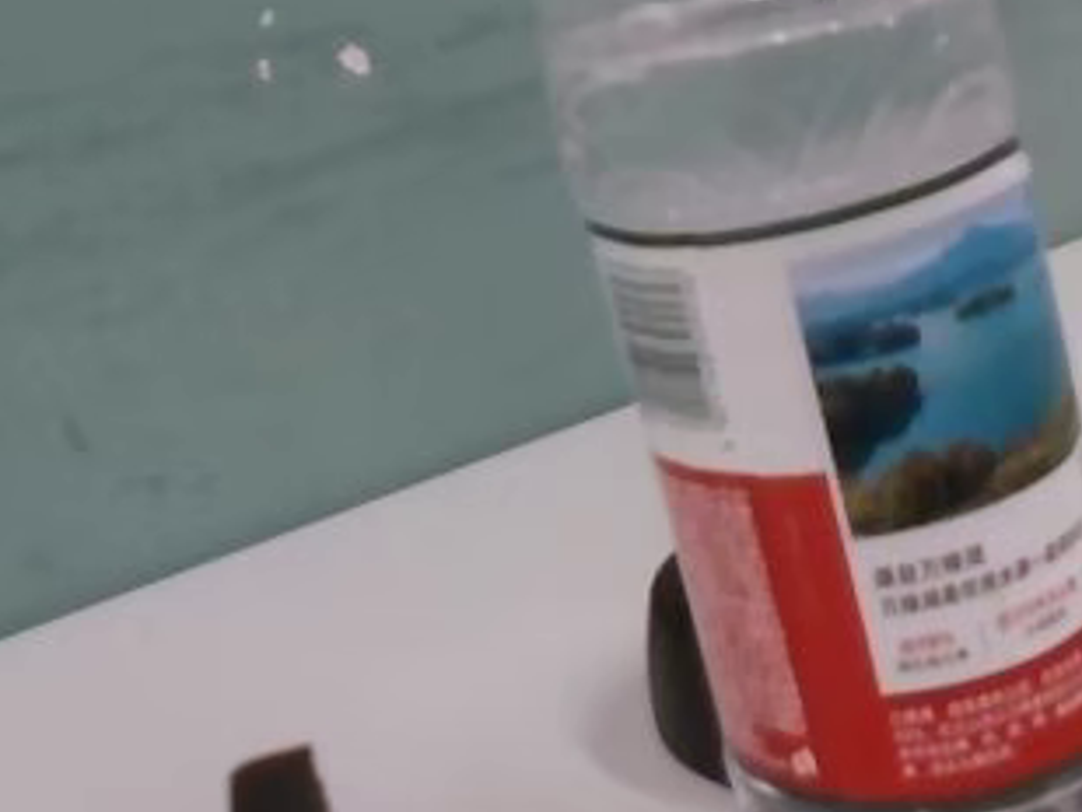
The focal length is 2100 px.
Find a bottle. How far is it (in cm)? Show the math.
Position in the image: (768, 29)
Endpoints: (584, 211), (1013, 124)
Apparent span = √((1013 - 584)² + (211 - 124)²) = 438 px
True span ≈ 5.9 cm
Depth = focal length × true span / apparent span = 2100 × 5.9 / 438 = 28.3 cm
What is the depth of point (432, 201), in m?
0.598
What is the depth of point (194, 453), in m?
0.589
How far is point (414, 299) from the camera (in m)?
0.602
